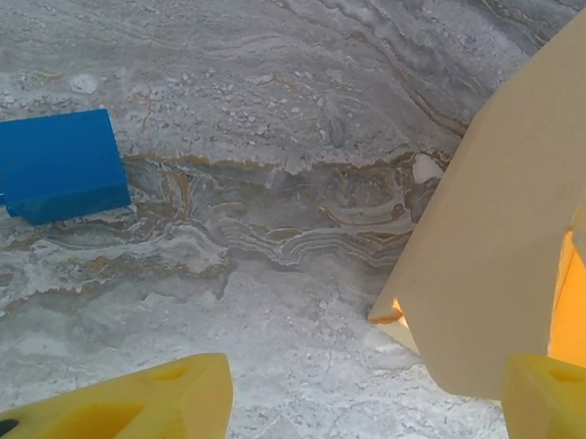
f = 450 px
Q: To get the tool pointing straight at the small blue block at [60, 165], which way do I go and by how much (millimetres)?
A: 113 millimeters to the left, 15 millimeters up
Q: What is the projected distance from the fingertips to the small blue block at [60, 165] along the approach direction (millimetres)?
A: 85 millimeters
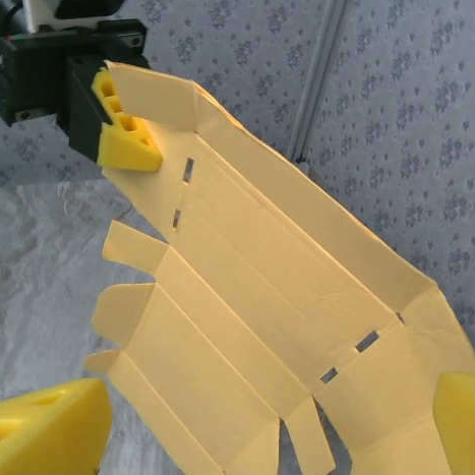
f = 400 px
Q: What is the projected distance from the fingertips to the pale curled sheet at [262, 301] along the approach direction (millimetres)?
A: 139 millimeters
